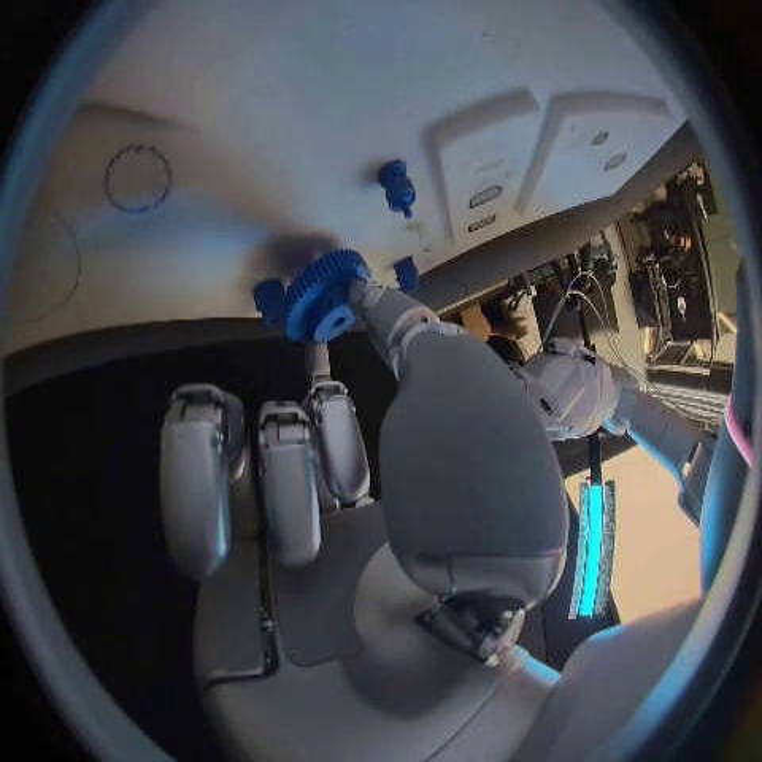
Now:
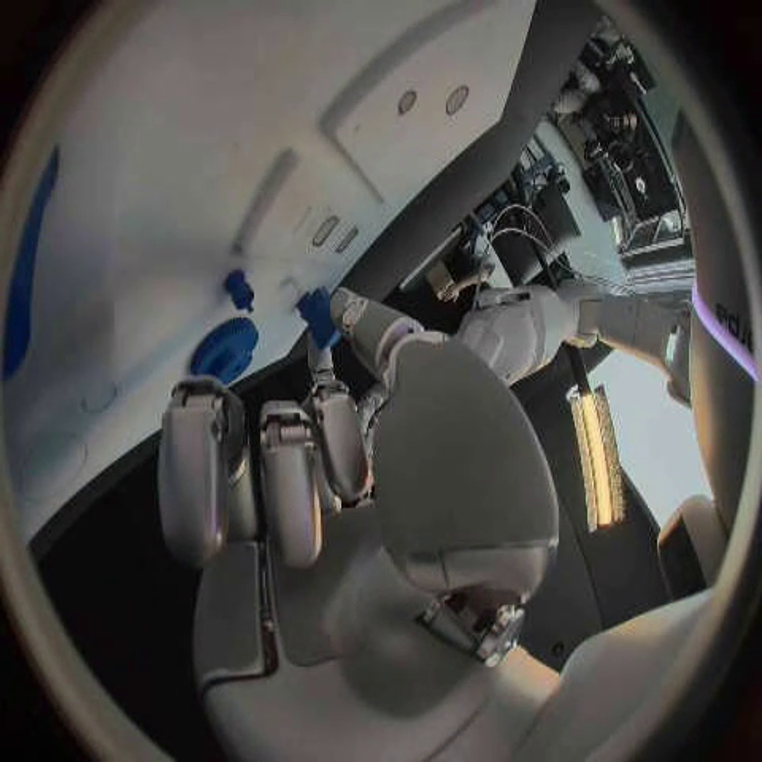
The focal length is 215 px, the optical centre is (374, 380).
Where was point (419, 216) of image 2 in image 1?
[516, 245]
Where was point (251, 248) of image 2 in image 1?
[446, 148]
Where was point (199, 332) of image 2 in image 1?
[316, 206]
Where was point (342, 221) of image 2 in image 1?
[493, 200]
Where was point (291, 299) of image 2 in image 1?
[397, 253]
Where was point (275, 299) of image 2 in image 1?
[391, 239]
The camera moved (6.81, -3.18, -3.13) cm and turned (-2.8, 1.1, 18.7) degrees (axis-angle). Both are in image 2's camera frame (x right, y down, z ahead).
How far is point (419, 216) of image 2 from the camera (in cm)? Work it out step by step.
Match in image 1: (516, 245)
Lens distortion: too large to triangulate
Depth ≈ 26.1 cm
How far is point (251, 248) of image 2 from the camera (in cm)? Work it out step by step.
Match in image 1: (446, 148)
Lens distortion: too large to triangulate
Depth ≈ 9.6 cm
